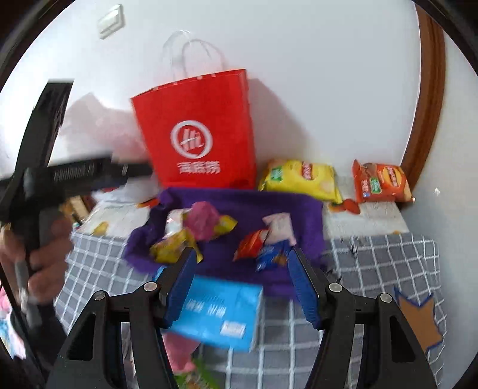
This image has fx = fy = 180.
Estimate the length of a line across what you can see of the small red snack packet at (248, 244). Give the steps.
Physical size ≈ 3.7 cm
Edges: (241, 240), (260, 250)
Size in the image = √((260 − 241)² + (250 − 240)²) = 21 px
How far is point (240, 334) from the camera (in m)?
0.173
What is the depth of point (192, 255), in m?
0.109
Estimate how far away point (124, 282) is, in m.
0.280
